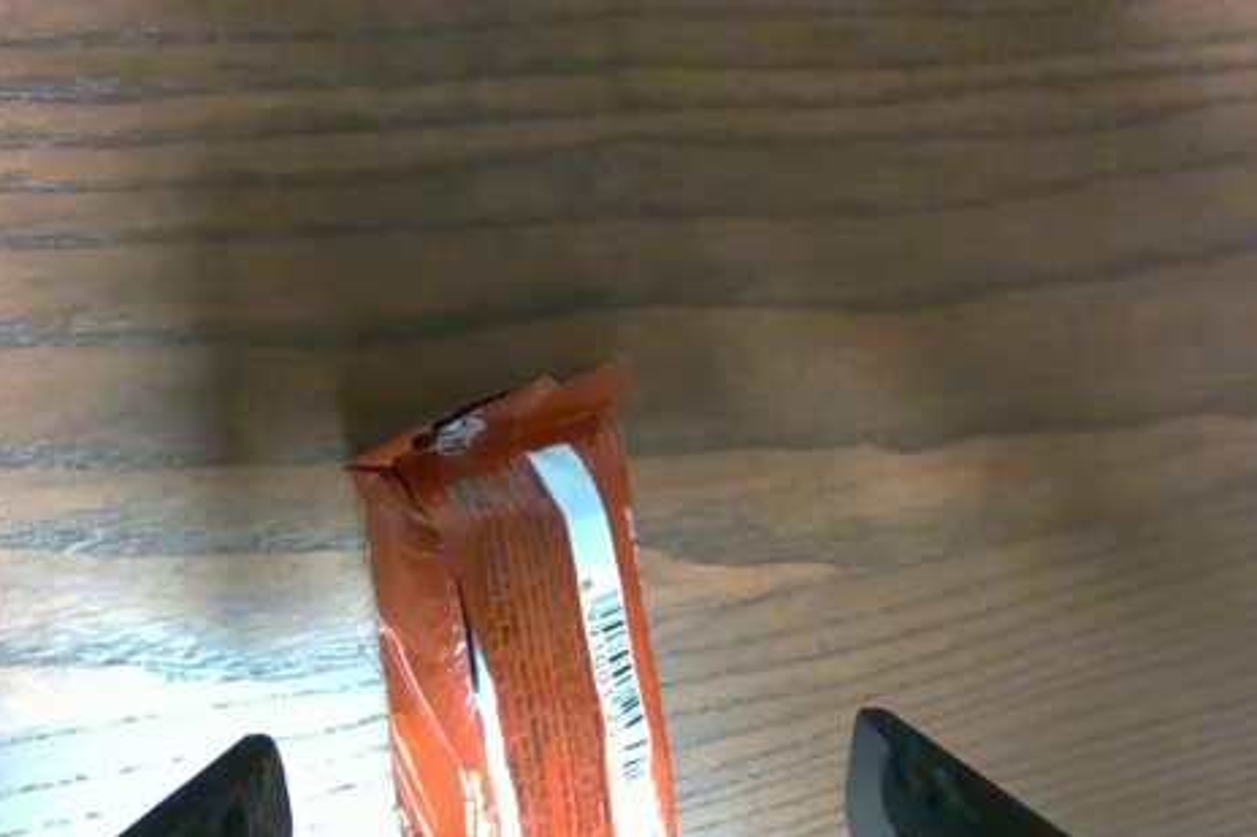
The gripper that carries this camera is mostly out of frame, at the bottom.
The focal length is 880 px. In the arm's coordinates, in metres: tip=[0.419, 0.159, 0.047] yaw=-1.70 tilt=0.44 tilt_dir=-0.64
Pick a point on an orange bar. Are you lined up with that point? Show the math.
Orange bar: pixel (502, 732)
Spot straight below the gripper: (499, 724)
Offset right in the picture: about 0.000 m
Offset up in the picture: about -0.001 m
Picture right, in the arm's axes = (cos(yaw), sin(yaw)) = (cos(-1.70), sin(-1.70)) = (-0.129, -0.992)
Picture up, in the arm's axes = (-sin(yaw), cos(yaw)) = (0.992, -0.129)
Move = offset right * picture right + offset up * picture up = 0.000 * (-0.129, -0.992) + (-0.001) * (0.992, -0.129) = (-0.001, 0.000) m
Goal = tip + move = (0.419, 0.159) + (-0.001, 0.000) = (0.418, 0.159) m
Distance to move = sqrt((-0.001)^2 + 0.000^2) = 0.001 m
Lined up (within 0.02 m)? 0.001 < 0.02, so yes
